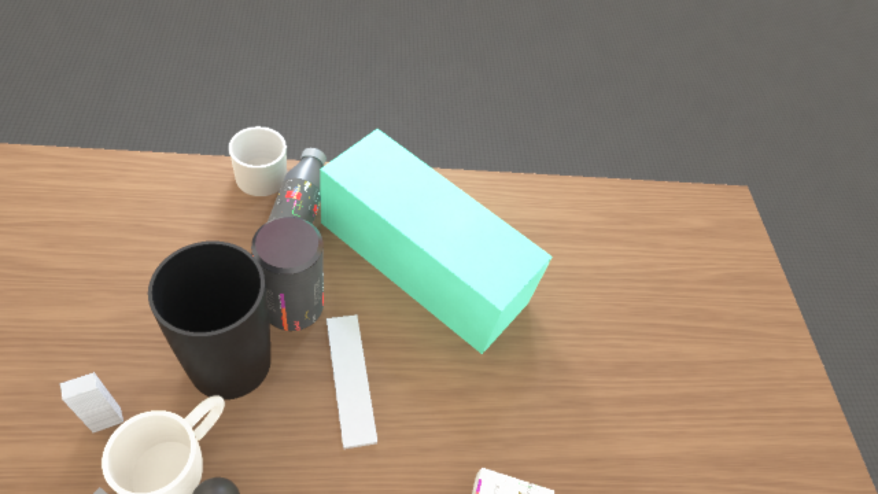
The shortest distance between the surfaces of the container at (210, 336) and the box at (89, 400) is 6.2 centimeters.
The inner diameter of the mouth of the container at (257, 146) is 6.0 centimeters.
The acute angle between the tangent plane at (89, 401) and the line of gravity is 0°.
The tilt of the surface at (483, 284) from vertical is 89°.
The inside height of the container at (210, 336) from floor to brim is 14.8 centimeters.
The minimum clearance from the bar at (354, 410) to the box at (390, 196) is 6.2 centimeters.
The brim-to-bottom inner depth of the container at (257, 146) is 5.1 centimeters.
